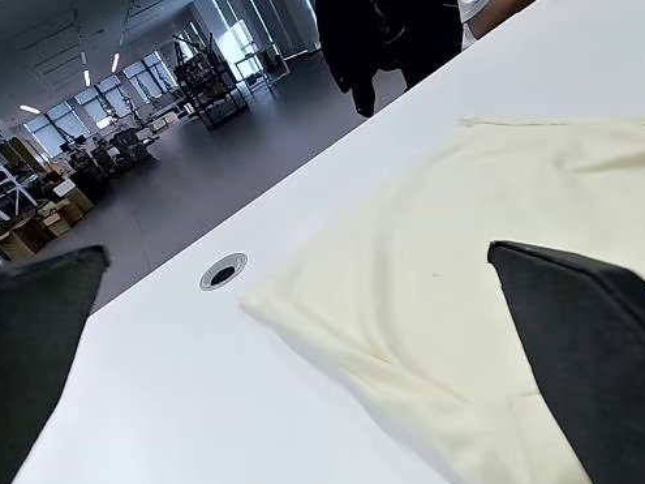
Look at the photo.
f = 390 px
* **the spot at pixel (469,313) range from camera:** 250 millimeters
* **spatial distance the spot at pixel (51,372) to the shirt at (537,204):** 332 millimeters
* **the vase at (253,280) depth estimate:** not in this picture
